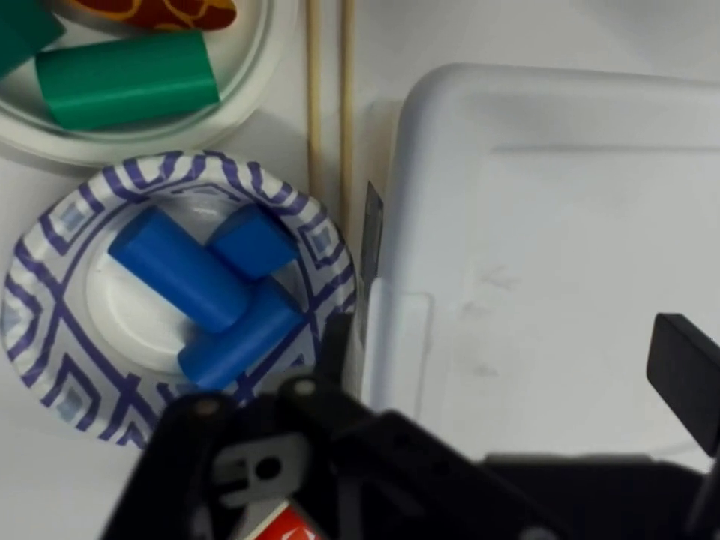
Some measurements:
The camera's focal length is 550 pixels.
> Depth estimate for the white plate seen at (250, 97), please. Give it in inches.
9.4
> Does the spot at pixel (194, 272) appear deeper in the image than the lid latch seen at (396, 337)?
yes
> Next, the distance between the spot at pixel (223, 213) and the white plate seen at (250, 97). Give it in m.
0.058
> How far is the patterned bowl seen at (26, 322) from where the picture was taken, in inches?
9.1
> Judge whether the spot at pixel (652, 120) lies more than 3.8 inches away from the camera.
yes
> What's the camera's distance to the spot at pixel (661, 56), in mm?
310
